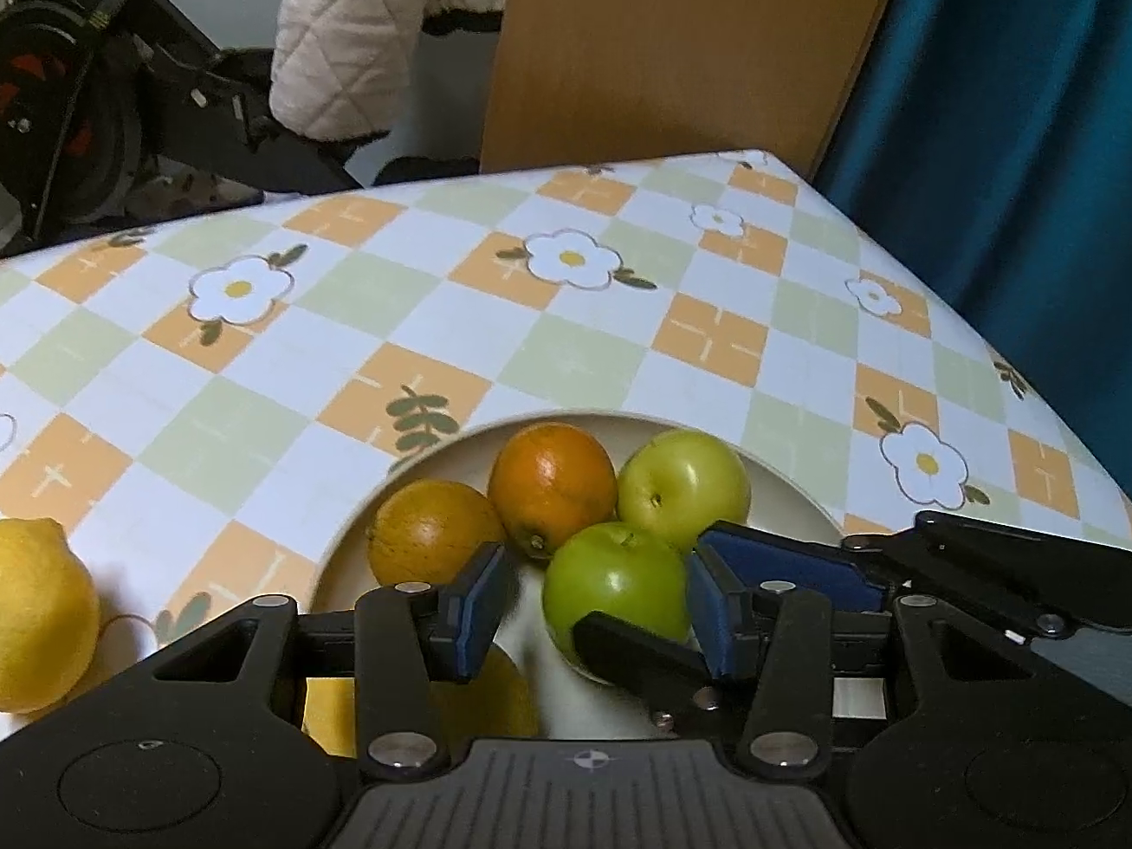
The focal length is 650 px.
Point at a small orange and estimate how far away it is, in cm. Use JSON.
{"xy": [553, 482], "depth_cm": 19.7}
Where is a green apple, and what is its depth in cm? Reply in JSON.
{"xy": [687, 478], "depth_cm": 20.5}
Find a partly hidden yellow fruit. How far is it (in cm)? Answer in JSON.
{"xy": [427, 529], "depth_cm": 17.7}
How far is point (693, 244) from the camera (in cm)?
38.9
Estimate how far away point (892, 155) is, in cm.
50.9
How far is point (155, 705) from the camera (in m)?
0.06
